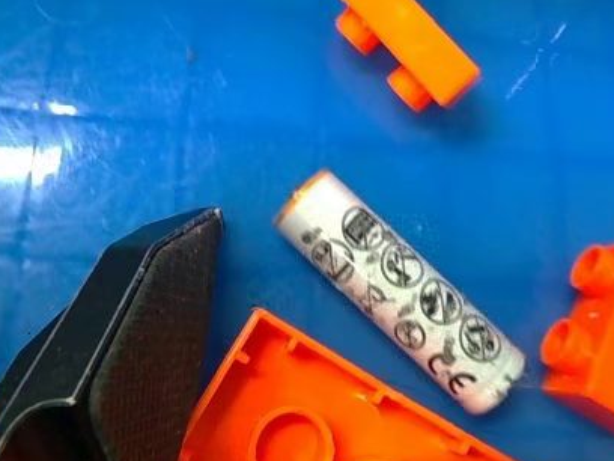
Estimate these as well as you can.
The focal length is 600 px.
1. Give the depth of the flat orange plastic block relative to the camera. (Unit: cm)
~9.4 centimeters
2. The small silver-grey cylindrical battery — how wide is it in reality (cm)?
~1.4 centimeters
3. Say the depth of the small silver-grey cylindrical battery. (Unit: cm)
~10.1 centimeters
4. Quick question, how long is the small silver-grey cylindrical battery (cm)?
~5.0 centimeters
